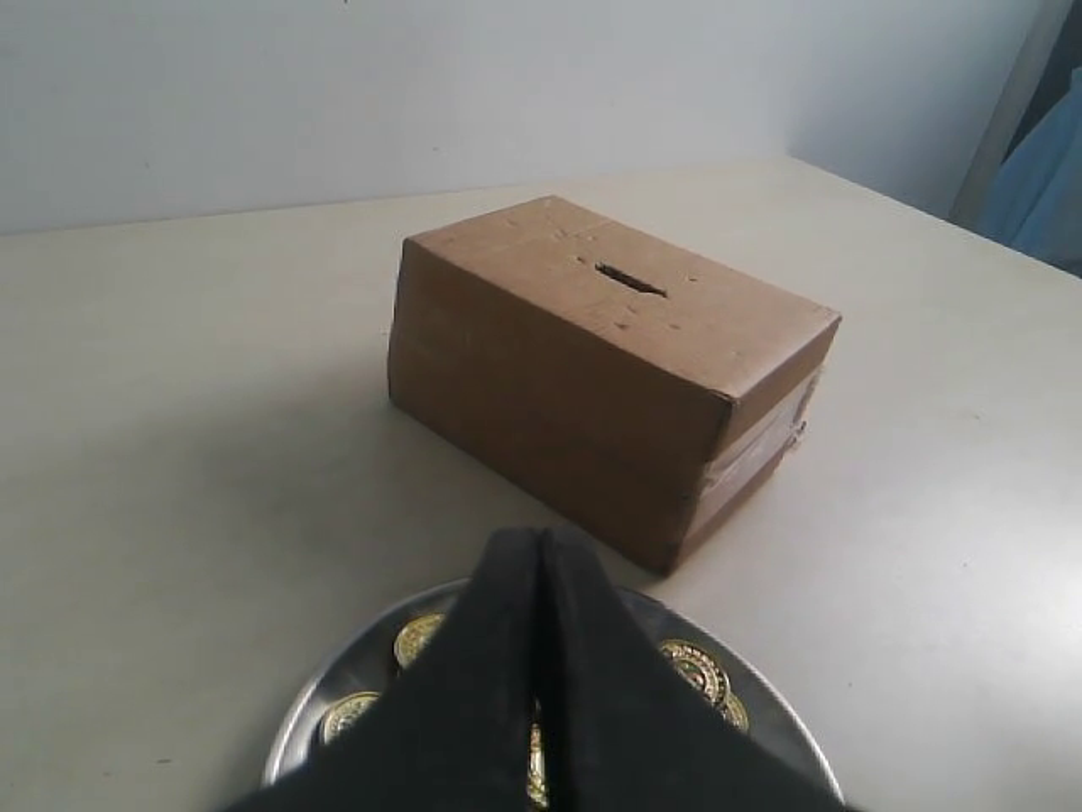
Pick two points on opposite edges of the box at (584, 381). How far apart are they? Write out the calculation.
Real size ≈ 16.8 cm
Opposite edges: (537, 498), (645, 234)
Apparent size = √((645 - 537)² + (498 - 234)²) = 285 px
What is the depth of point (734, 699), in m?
0.336
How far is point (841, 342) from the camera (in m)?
0.647
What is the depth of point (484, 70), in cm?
76.4
